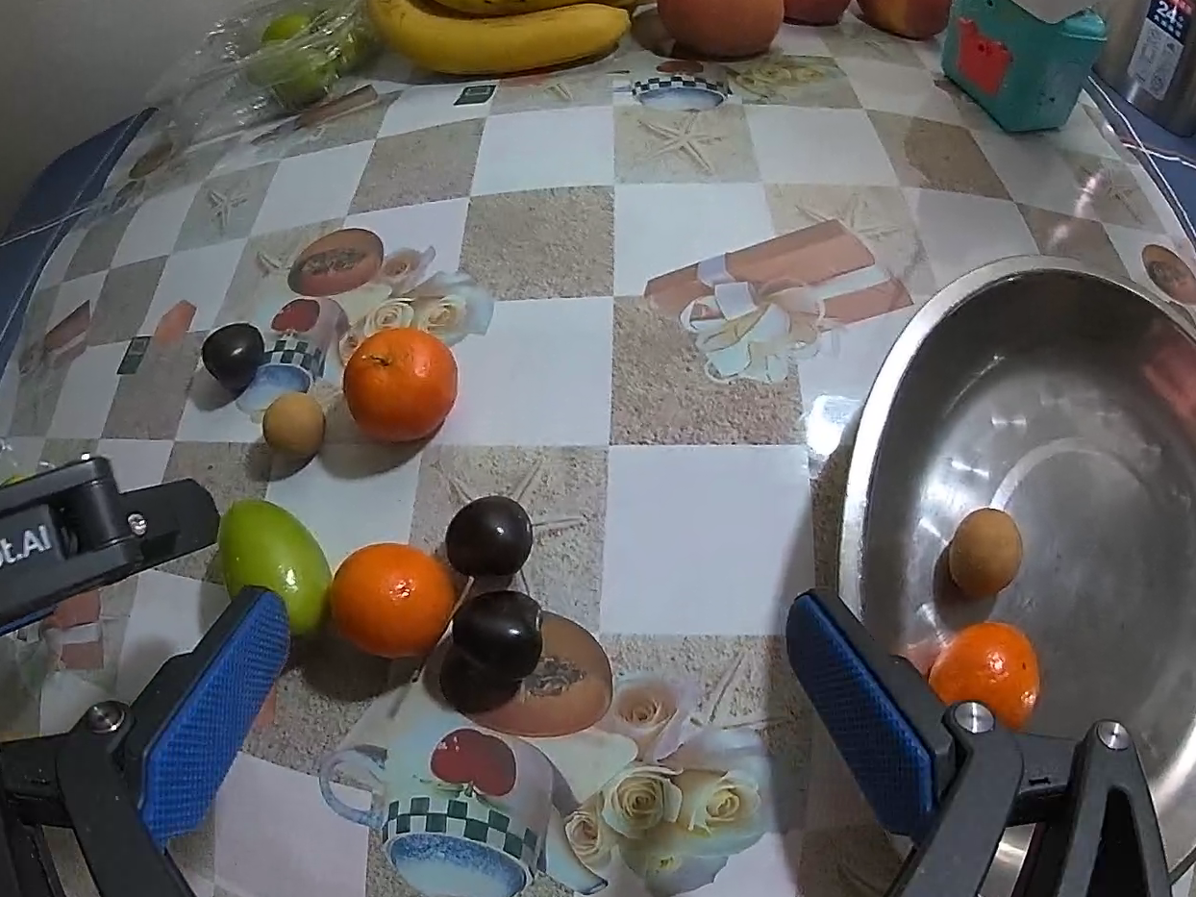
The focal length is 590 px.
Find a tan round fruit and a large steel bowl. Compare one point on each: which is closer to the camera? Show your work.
Tan round fruit: at (293, 423), depth ~ 20.6 cm
Large steel bowl: at (960, 406), depth ~ 16.6 cm
Comparison: 16.6 < 20.6
Answer: large steel bowl
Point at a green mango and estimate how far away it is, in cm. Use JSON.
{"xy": [266, 549], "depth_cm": 17.0}
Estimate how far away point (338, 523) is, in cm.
20.5
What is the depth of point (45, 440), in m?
0.27
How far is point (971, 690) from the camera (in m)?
0.11
